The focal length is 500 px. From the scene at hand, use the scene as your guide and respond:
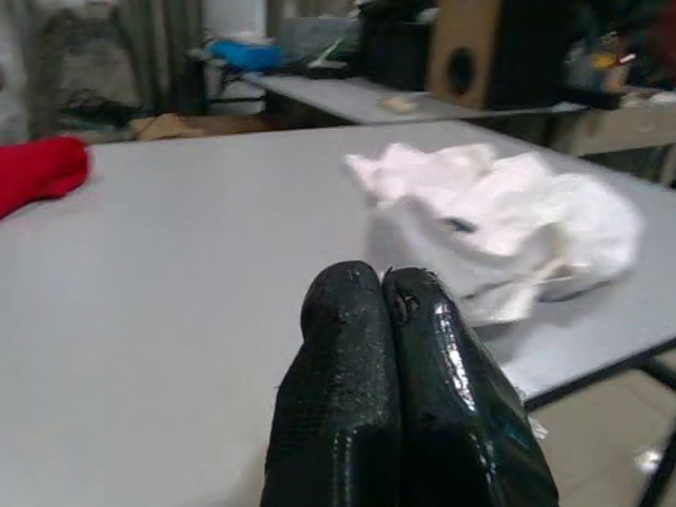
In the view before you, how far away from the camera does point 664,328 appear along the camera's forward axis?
37.1 centimetres

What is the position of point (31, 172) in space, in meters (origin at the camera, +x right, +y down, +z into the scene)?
(-0.343, -0.091, 0.551)

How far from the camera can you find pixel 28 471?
0.773 ft

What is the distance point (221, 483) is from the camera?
0.236 meters

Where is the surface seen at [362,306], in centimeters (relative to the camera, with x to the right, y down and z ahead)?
(0.4, 0.8, 7.3)

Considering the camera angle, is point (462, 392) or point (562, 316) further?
point (562, 316)

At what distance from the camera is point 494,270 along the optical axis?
383mm

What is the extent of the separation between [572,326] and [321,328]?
349mm

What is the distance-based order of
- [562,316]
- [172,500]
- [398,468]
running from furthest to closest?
1. [562,316]
2. [172,500]
3. [398,468]

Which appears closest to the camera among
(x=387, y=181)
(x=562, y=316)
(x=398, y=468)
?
(x=398, y=468)

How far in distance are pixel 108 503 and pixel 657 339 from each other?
365 mm

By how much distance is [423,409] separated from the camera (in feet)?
0.200

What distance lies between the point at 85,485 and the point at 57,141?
19.67 inches

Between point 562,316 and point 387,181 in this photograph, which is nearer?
point 562,316

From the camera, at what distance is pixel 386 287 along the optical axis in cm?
8.2

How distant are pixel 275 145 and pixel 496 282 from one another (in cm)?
54.0

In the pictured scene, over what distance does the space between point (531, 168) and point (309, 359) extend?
72.0 cm

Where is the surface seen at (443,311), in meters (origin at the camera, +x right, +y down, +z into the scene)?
(0.015, 0.008, 0.072)

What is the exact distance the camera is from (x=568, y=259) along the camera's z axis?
0.408 metres

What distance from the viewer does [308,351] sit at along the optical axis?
6.8 cm

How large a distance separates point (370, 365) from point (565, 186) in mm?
623

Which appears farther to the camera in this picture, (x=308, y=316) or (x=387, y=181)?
(x=387, y=181)

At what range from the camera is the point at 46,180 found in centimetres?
56.1
